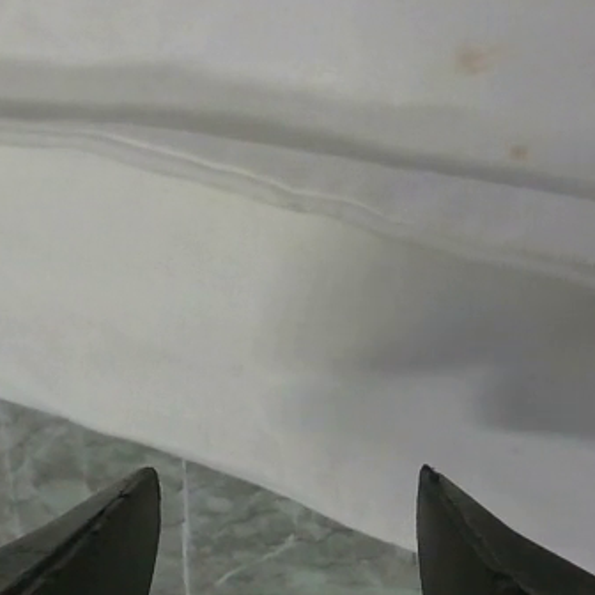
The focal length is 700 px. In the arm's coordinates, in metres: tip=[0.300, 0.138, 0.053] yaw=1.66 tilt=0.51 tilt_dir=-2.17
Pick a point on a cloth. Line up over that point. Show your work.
Cloth: pixel (321, 236)
Where the gripper would land: (351, 398)
Offset right in the image ≈ -0.008 m
Offset up in the image ≈ 0.042 m
Image right, in the arm's axes = (cos(yaw), sin(yaw)) = (cos(1.66), sin(1.66)) = (-0.089, 0.996)
Image up, in the arm's axes = (-sin(yaw), cos(yaw)) = (-0.996, -0.089)
Move = offset right × image right + offset up × image up = -0.008 × (-0.089, 0.996) + 0.042 × (-0.996, -0.089) = (-0.041, -0.012) m
New position = tip + move = (0.300, 0.138) + (-0.041, -0.012) = (0.259, 0.126) m
Distance to move = √((-0.041)² + (-0.012)²) = 0.043 m
Lined up already (within 0.02 m)? 0.043 ≥ 0.02, so no
